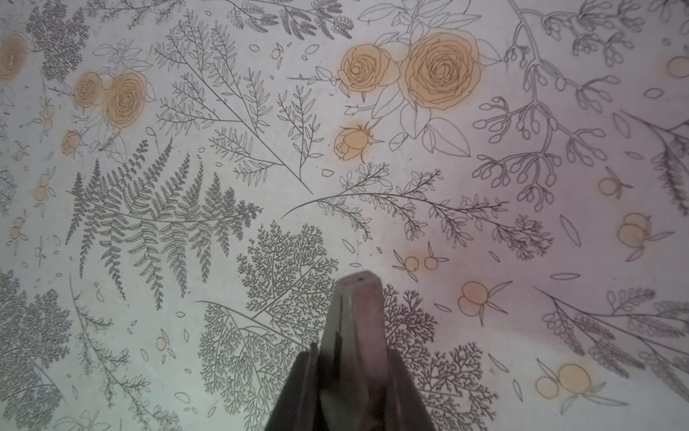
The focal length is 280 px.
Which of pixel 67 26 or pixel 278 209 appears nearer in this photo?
pixel 278 209

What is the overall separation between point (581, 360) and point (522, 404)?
0.030 m

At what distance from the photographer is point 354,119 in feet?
0.502

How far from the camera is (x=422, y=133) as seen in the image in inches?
5.64

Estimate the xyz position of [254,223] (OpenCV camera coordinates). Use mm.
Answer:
(-52, 4, 165)

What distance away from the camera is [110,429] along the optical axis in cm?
18.3

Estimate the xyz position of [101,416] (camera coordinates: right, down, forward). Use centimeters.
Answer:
(-15.7, 12.1, 18.5)

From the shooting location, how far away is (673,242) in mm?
114

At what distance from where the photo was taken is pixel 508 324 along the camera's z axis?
0.127 metres

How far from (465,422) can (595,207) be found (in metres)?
0.105

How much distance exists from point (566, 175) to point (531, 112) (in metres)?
0.031

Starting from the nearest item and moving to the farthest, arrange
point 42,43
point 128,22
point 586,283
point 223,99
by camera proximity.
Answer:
point 586,283
point 223,99
point 128,22
point 42,43

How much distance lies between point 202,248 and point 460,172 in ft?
0.502

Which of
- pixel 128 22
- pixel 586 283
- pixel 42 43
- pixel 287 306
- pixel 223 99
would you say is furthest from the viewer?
pixel 42 43

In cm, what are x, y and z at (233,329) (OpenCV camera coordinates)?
(-6.4, 6.1, 16.4)

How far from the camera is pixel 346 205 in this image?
0.495ft

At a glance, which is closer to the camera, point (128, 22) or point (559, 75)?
point (559, 75)

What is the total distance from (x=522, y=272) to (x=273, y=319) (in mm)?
126

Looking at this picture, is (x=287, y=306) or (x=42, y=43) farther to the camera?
(x=42, y=43)

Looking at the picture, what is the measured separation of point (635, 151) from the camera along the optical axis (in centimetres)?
11.9

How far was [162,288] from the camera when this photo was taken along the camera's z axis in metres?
0.179

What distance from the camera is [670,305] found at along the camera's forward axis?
11.3 cm

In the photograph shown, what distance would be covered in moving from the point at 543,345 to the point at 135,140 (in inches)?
10.30
